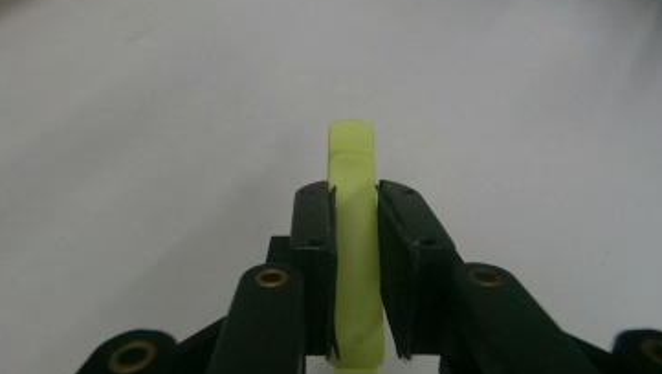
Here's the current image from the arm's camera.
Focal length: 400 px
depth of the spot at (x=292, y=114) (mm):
181
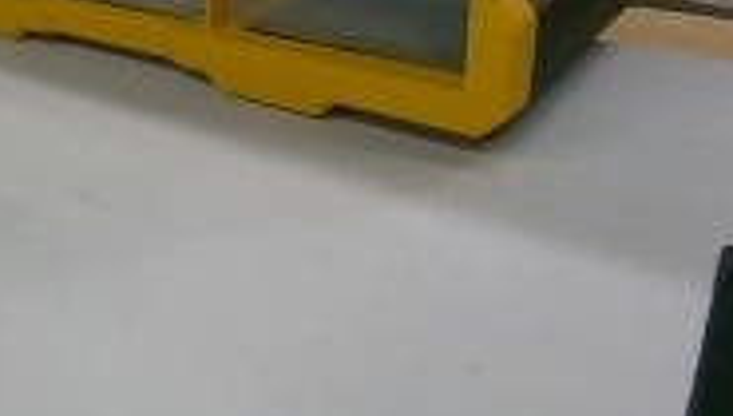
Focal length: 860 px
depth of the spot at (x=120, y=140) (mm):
340
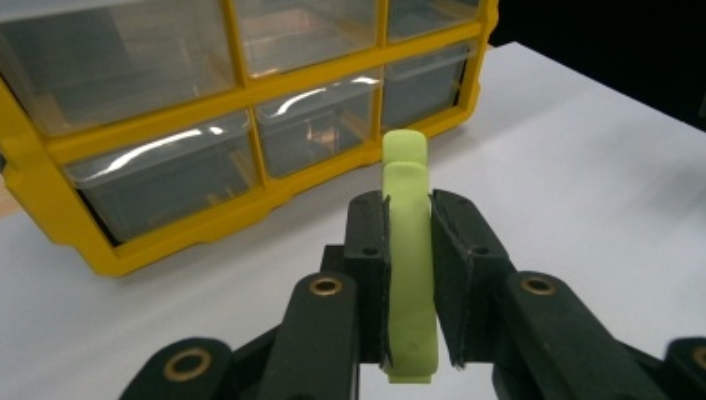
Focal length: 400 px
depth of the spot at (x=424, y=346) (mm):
80
